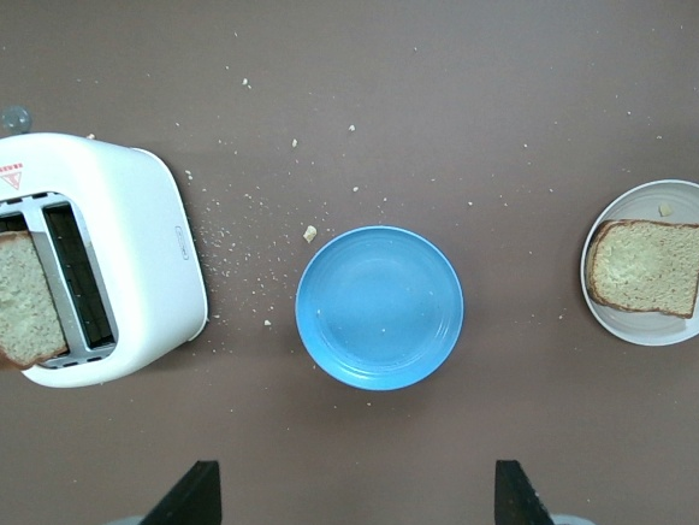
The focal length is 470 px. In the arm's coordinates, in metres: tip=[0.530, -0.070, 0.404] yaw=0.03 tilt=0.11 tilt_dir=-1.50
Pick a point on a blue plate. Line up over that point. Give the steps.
Blue plate: pixel (378, 294)
Going straight down, the gripper lands at: (378, 279)
Gap right in the image ≈ -0.001 m
Gap up in the image ≈ -0.019 m
Image right, in the arm's axes = (cos(yaw), sin(yaw)) = (cos(0.03), sin(0.03)) = (1.000, 0.030)
Image up, in the arm's axes = (-sin(yaw), cos(yaw)) = (-0.030, 1.000)
Move = gap right * image right + gap up * image up = -0.001 * (1.000, 0.030) + (-0.019) * (-0.030, 1.000) = (0.000, -0.019) m
New position = tip + move = (0.530, -0.070) + (0.000, -0.019) = (0.530, -0.089) m
Length of the move = sqrt(0.000^2 + (-0.019)^2) = 0.019 m
Already lined up (within 0.02 m)? 0.019 < 0.02, so yes
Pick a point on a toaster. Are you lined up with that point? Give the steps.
Toaster: pixel (98, 204)
Going straight down, the gripper lands at: (378, 279)
Gap right in the image ≈ -0.233 m
Gap up in the image ≈ 0.095 m
Image right, in the arm's axes = (cos(yaw), sin(yaw)) = (cos(0.03), sin(0.03)) = (1.000, 0.030)
Image up, in the arm's axes = (-sin(yaw), cos(yaw)) = (-0.030, 1.000)
Move = gap right * image right + gap up * image up = -0.233 * (1.000, 0.030) + 0.095 * (-0.030, 1.000) = (-0.236, 0.088) m
New position = tip + move = (0.530, -0.070) + (-0.236, 0.088) = (0.294, 0.018) m
Length of the move = sqrt((-0.236)^2 + 0.088^2) = 0.252 m
Lined up (within 0.02 m)? 0.252 >= 0.02, so no
